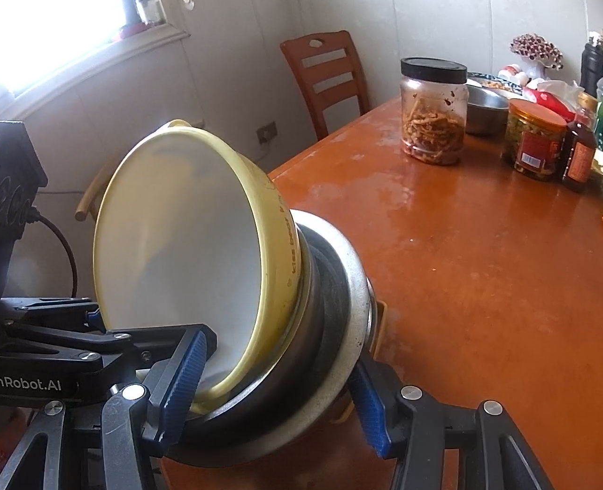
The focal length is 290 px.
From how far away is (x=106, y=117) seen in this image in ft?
2.241

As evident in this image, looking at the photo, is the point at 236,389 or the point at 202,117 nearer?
the point at 236,389

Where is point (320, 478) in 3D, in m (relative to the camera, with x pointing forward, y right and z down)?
(0.136, 0.016, 0.143)

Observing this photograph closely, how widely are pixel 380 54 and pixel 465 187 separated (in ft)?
3.438

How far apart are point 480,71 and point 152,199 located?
3.986 feet

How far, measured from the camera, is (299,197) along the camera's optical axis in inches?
13.71

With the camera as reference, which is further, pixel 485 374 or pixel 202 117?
pixel 202 117

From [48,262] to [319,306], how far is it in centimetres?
100.0

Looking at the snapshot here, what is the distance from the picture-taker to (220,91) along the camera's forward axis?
3.189ft

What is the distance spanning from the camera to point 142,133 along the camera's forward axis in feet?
2.630

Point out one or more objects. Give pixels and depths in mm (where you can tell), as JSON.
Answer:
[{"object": "red-lidded jar", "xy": [533, 140]}, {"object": "steel bowl", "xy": [484, 111], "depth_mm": 375}, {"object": "black-lidded jar", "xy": [436, 113], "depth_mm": 318}, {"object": "orange wooden table", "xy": [491, 313], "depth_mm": 199}, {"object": "yellow bowl", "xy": [187, 257], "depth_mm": 148}, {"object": "sauce bottle", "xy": [579, 155]}]

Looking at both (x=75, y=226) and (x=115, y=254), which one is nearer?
(x=115, y=254)

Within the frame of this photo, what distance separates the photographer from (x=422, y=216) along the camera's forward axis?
29.3 centimetres

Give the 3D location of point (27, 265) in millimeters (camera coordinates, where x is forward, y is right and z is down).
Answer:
(615, -870, 51)

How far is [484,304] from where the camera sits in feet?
0.679

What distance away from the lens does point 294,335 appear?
93 mm

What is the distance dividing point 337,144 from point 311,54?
2.514ft

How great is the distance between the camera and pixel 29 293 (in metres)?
0.633
